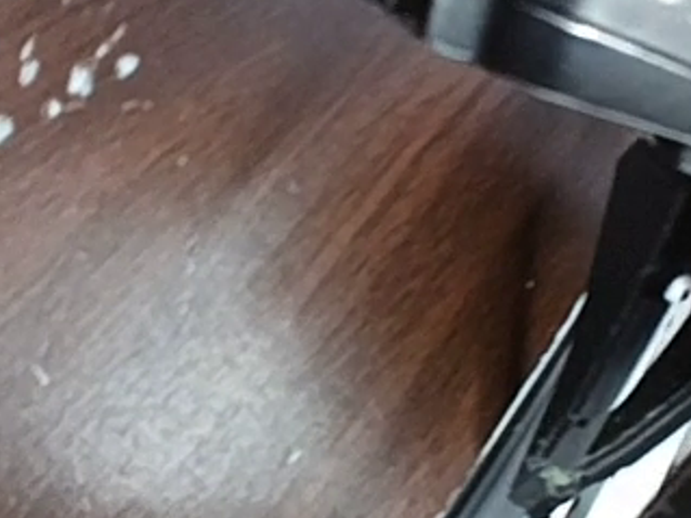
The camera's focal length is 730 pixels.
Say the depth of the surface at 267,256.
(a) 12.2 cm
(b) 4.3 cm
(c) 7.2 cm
(a)
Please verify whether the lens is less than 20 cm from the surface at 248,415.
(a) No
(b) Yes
(b)
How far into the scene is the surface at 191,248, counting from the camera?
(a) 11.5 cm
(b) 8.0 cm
(a)
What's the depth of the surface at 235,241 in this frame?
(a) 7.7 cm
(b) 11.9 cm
(b)
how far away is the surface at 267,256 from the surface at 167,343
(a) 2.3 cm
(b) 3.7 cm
(a)
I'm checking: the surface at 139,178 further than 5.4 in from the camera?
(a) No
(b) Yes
(a)
